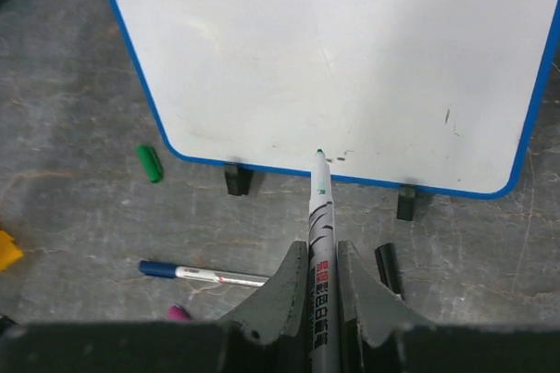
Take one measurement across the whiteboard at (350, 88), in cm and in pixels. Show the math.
Physical size ~ 30.2 cm
Edges: (144, 88), (542, 88)
Size in pixels = 542 - 144 = 398 px
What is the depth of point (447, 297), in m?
0.32
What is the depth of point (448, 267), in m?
0.32
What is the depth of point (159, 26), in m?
0.30
